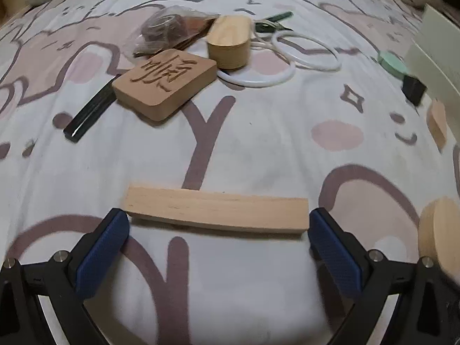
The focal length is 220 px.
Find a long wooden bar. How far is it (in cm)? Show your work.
Pixel: (217, 210)
Opposite edges: (213, 230), (216, 192)
Span in the image = sqrt((216 - 213)**2 + (230 - 192)**2) = 38 px
Actual span ~ 1.9 cm
Depth = focal length * actual span / span in the image = 220 * 1.9 / 38 = 11.0 cm
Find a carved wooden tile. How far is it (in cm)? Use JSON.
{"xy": [165, 83], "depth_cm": 15.5}
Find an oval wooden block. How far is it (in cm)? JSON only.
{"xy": [229, 40], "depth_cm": 17.3}
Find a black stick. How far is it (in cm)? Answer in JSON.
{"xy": [89, 113], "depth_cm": 15.5}
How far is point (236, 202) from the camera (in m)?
0.105
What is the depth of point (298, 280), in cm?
8.9
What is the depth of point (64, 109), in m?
0.163
